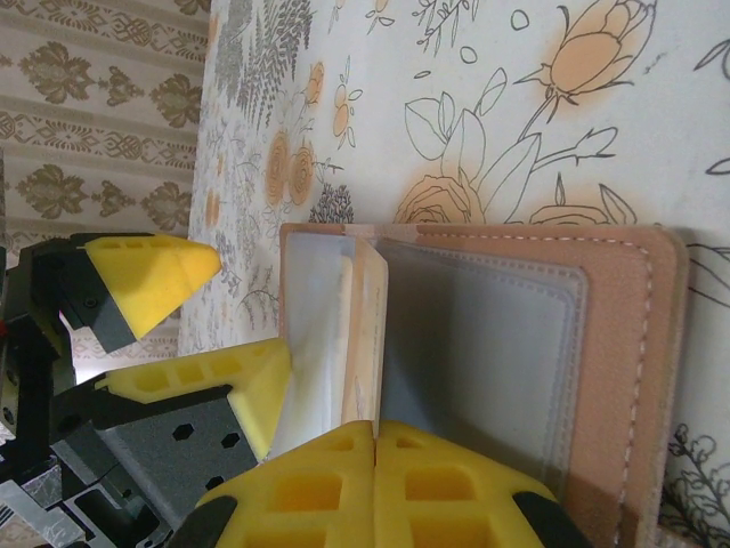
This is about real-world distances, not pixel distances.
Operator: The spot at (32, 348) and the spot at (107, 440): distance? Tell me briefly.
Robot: Somewhere around 7.6 cm.
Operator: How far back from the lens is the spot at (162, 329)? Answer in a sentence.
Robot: It's roughly 65.4 cm from the lens.
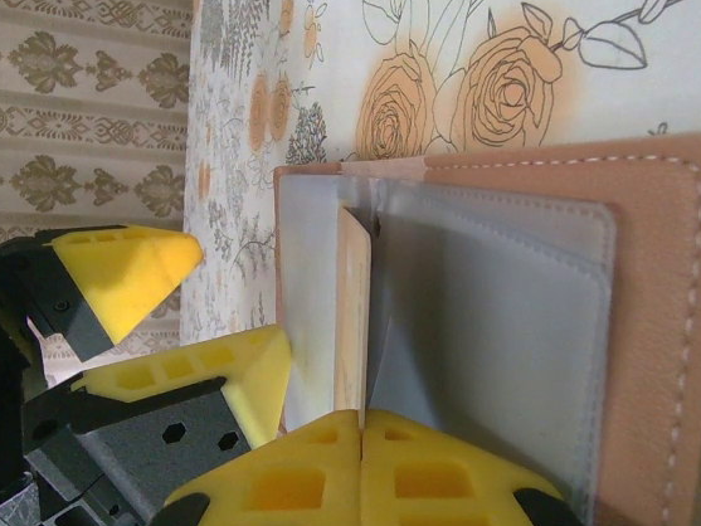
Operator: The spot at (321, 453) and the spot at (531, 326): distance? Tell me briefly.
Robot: Somewhere around 3.7 cm.
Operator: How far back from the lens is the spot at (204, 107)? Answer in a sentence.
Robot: It's roughly 43.4 cm from the lens.
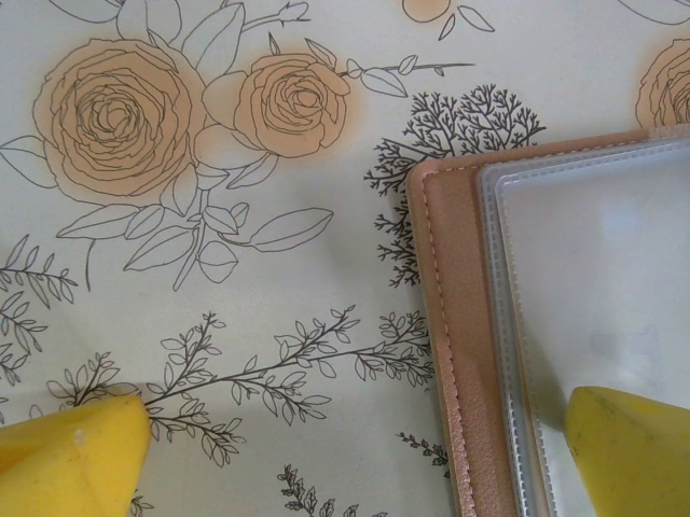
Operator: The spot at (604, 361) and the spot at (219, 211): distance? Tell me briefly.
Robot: Somewhere around 9.9 cm.
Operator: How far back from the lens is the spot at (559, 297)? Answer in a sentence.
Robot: It's roughly 9.9 cm from the lens.
